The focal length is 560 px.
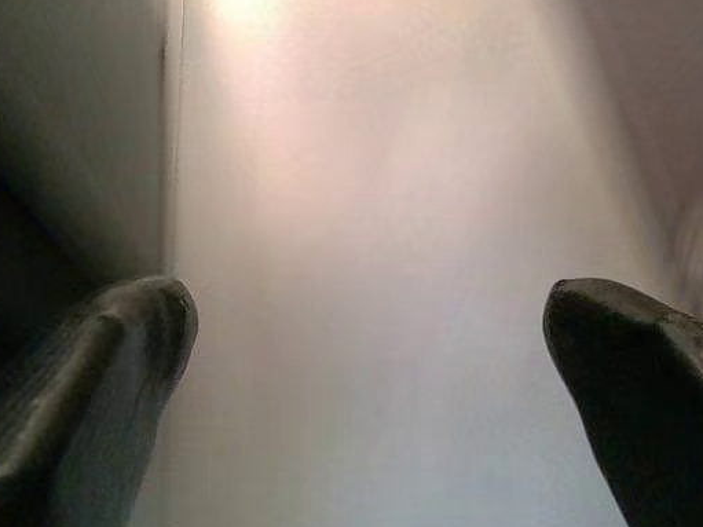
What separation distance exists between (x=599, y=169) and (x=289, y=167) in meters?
0.473

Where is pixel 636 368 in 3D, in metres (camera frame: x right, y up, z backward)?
(0.040, -0.015, -0.077)

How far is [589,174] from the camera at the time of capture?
841 mm

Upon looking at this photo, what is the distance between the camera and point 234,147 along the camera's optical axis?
2.761ft

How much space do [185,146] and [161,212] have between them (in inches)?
4.34

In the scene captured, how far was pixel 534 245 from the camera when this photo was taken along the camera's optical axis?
0.805 meters

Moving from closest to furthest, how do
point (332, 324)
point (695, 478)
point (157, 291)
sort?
1. point (695, 478)
2. point (157, 291)
3. point (332, 324)

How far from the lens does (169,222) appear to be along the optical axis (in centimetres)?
80.3

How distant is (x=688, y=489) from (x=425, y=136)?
0.817 metres

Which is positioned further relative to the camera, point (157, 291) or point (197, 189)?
point (197, 189)

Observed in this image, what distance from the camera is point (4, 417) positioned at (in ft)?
0.198

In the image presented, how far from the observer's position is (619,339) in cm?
8.0

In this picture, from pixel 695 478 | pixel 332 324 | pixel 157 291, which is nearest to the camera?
pixel 695 478

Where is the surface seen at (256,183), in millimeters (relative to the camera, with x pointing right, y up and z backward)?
(-142, 118, -826)

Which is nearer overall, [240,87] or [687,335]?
[687,335]

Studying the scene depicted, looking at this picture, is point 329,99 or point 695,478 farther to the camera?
point 329,99

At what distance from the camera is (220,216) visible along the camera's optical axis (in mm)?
811

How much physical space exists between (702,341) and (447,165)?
31.15 inches

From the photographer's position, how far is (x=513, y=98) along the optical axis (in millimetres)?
875

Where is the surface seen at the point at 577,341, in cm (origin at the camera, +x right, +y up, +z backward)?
(3.7, -1.3, -9.2)

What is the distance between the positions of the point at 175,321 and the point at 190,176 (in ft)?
2.514

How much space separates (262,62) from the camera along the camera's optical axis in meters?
0.889
